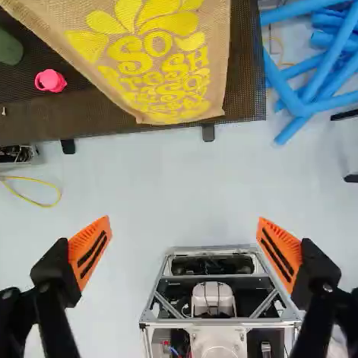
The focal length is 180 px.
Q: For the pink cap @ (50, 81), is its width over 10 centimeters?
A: No.
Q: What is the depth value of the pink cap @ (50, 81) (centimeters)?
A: The pink cap @ (50, 81) sits about 44.0 centimeters away.
